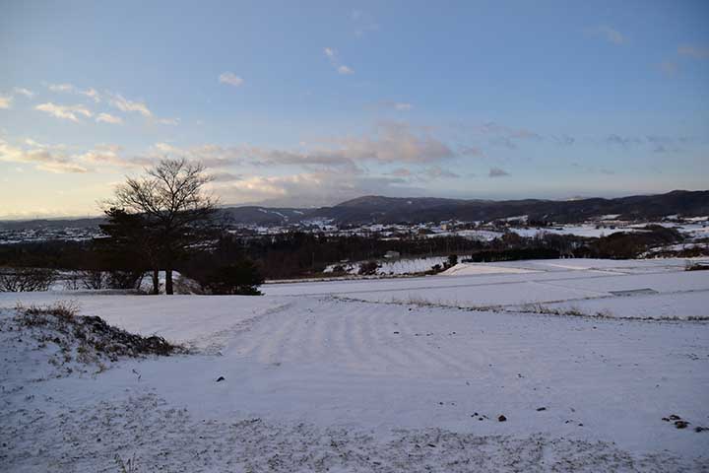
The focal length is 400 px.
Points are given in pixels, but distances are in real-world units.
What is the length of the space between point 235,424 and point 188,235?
19248 millimetres

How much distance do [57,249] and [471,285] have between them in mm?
42292

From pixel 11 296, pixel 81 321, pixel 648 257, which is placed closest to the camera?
pixel 81 321

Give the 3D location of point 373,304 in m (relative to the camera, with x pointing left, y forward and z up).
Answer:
(-0.77, 15.91, -2.70)

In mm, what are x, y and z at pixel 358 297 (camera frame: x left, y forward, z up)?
(-287, 25781, -3927)

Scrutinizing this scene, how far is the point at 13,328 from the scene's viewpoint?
6703 millimetres

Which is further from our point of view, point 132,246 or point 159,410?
point 132,246

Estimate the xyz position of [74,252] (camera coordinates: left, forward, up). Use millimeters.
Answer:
(23956, 34000, -1389)

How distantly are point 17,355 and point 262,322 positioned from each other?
6389mm

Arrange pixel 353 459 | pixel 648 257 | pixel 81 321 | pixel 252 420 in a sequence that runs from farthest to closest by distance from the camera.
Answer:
1. pixel 648 257
2. pixel 81 321
3. pixel 252 420
4. pixel 353 459

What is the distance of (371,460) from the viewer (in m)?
4.05

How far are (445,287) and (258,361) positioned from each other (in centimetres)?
2643

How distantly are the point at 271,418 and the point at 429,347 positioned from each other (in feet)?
15.8

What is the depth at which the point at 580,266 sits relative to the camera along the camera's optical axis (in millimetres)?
48125

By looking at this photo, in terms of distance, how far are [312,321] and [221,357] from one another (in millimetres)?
4514

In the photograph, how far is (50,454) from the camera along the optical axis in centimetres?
391

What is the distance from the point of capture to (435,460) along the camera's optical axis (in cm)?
408

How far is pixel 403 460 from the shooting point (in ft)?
13.4

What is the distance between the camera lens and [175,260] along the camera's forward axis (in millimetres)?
22391

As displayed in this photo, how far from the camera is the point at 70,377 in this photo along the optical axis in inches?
228

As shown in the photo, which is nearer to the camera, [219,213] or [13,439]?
[13,439]

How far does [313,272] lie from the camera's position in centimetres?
7944

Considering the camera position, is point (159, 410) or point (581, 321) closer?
point (159, 410)
